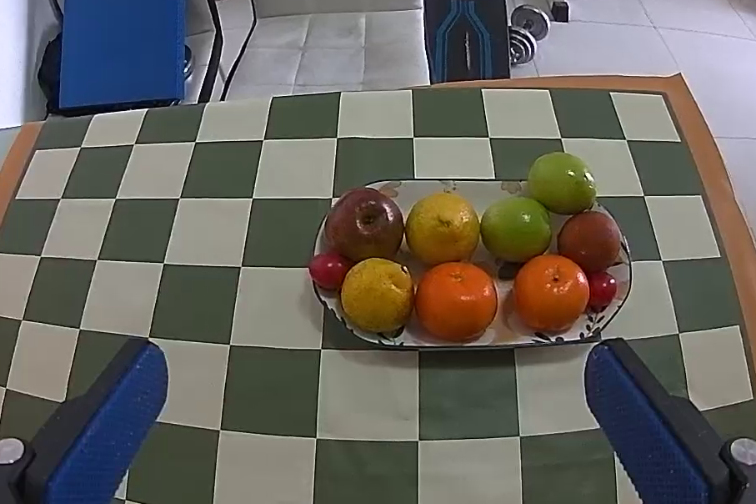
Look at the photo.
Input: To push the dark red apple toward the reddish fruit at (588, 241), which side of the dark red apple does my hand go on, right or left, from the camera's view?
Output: Left.
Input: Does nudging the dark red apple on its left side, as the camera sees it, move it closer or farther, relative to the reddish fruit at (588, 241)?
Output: Closer.
